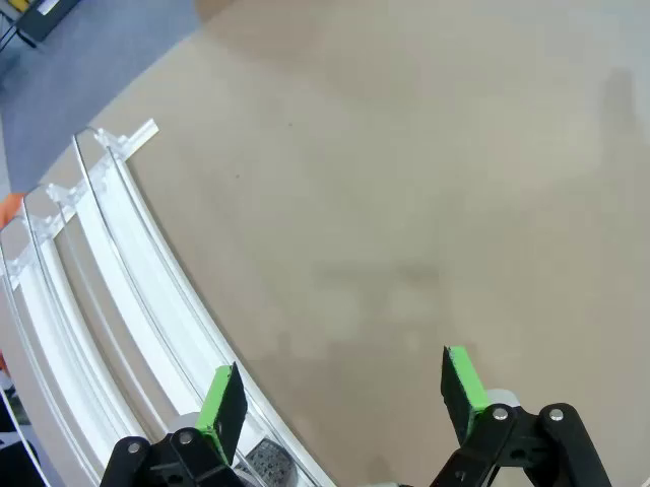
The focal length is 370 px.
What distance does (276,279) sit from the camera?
0.25 metres

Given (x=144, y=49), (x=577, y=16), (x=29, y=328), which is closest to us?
(x=577, y=16)

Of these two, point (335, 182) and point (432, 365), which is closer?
point (432, 365)

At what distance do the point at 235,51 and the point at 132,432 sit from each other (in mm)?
340

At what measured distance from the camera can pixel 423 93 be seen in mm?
257

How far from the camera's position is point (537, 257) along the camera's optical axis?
22.8 centimetres

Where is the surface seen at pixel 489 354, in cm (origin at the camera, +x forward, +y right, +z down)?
(22.5, 10.9, 7.1)

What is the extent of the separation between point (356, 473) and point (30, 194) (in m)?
0.42

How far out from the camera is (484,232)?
23.7cm

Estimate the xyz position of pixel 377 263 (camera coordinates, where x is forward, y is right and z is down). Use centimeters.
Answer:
(24.5, 3.4, 0.9)

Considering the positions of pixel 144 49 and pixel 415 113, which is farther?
pixel 144 49

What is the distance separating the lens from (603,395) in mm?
204

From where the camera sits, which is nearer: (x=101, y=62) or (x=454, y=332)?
(x=454, y=332)

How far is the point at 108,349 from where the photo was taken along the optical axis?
0.873 ft

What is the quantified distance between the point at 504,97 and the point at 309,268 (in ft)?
0.65

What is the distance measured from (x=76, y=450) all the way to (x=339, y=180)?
1.151ft

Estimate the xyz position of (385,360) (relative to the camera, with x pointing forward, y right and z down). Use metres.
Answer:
(0.235, 0.039, 0.074)

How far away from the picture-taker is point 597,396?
0.20 m

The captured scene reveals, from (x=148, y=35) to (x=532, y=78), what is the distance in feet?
4.86

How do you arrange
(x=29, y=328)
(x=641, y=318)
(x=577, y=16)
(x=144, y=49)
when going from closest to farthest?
(x=641, y=318) → (x=577, y=16) → (x=29, y=328) → (x=144, y=49)

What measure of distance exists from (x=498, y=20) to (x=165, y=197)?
32.5 cm

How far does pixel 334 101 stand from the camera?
0.27 meters

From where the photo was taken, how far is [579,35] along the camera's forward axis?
0.24 meters
